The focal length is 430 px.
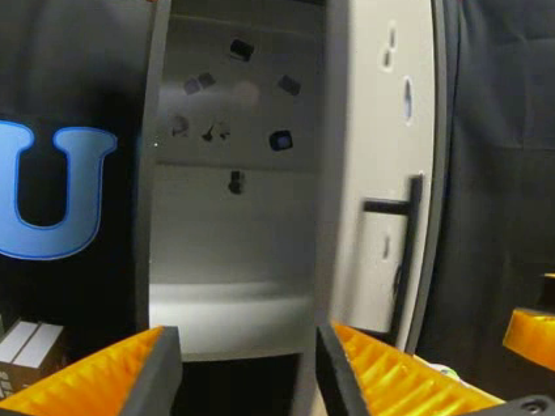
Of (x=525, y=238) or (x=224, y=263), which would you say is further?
(x=525, y=238)

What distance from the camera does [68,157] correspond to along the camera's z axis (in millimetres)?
748

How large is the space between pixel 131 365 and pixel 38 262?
2.517 ft

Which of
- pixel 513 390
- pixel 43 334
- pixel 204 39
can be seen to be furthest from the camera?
pixel 513 390

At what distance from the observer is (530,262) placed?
3.455 feet

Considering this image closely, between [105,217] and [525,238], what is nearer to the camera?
[105,217]

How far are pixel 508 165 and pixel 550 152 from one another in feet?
0.46

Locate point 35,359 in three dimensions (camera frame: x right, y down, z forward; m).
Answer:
(-0.319, 0.255, 0.478)

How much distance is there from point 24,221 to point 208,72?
0.49 metres

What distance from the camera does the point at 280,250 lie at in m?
0.83

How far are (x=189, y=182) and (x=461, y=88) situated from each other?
3.273ft

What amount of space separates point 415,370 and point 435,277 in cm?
126.5

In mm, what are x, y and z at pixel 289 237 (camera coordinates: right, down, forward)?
(25, 67, 830)

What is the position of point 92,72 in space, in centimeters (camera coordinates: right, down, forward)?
(-37.4, -29.9, 74.1)

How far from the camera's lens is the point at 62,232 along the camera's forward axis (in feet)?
2.51

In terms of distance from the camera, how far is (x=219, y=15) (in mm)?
691

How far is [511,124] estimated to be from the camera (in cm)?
110.8

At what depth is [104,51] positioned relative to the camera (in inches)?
29.32

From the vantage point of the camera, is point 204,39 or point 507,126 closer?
point 204,39

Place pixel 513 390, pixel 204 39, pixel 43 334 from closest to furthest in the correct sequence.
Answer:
pixel 43 334 < pixel 204 39 < pixel 513 390

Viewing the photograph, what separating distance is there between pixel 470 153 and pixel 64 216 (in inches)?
44.87

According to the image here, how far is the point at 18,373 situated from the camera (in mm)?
443

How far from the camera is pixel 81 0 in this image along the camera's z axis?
697 mm
